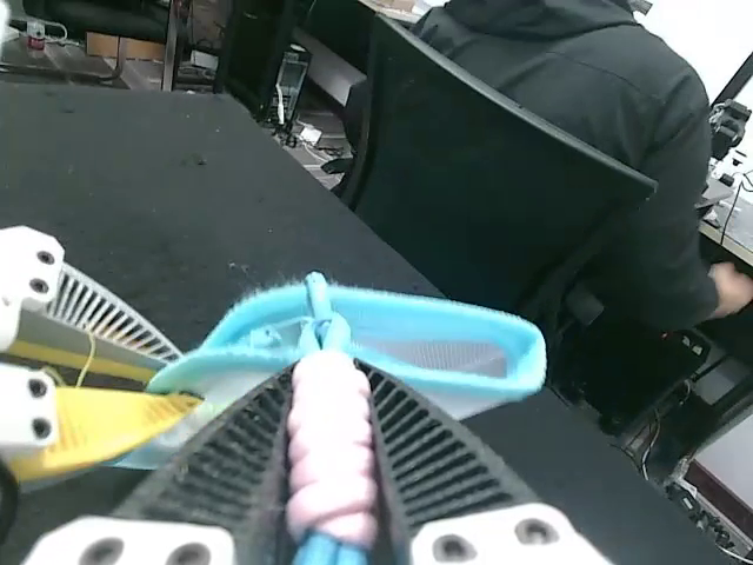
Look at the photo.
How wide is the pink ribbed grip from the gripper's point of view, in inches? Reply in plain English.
0.6 inches
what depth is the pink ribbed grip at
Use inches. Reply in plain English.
Its depth is about 3.8 inches.
